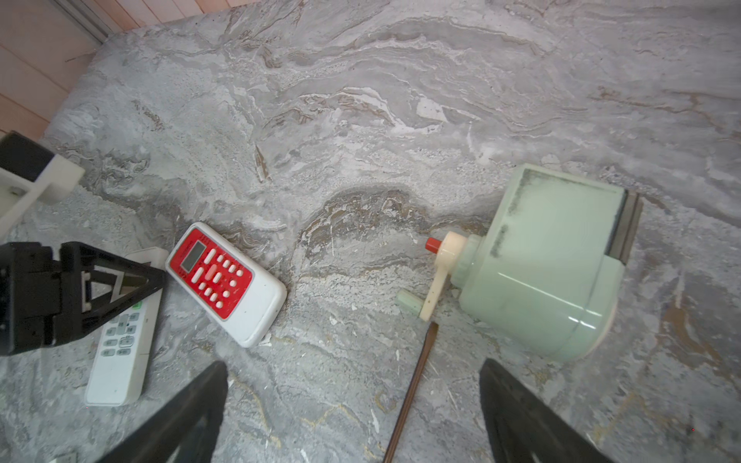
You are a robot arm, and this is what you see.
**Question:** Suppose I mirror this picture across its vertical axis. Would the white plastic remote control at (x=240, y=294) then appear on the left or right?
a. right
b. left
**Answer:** a. right

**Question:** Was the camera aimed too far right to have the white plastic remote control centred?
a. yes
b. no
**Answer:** a. yes

